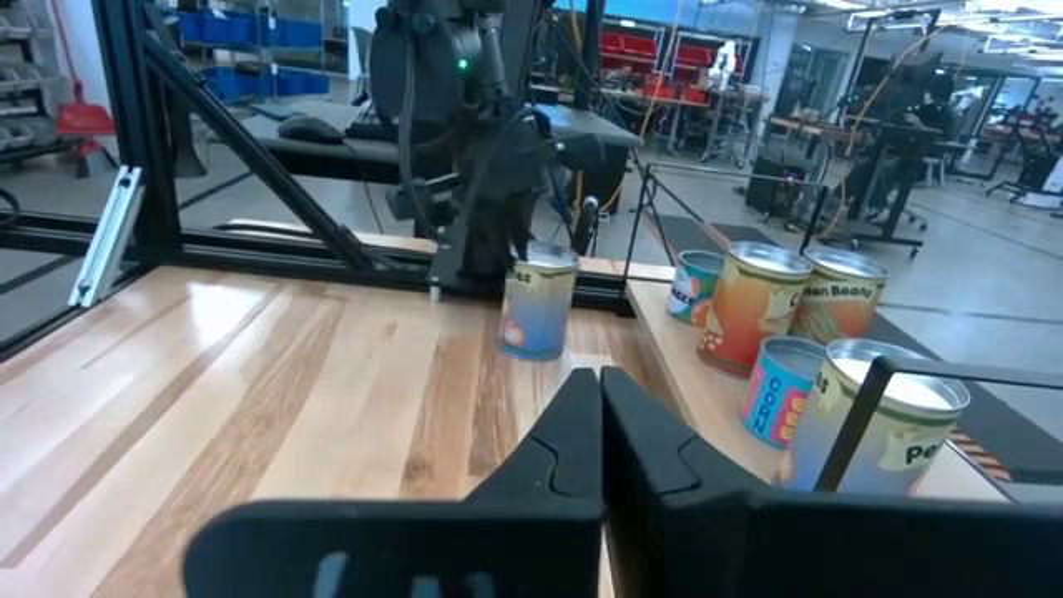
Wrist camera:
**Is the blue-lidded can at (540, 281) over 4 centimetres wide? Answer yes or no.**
Yes

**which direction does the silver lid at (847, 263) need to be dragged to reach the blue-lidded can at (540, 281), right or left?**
Left

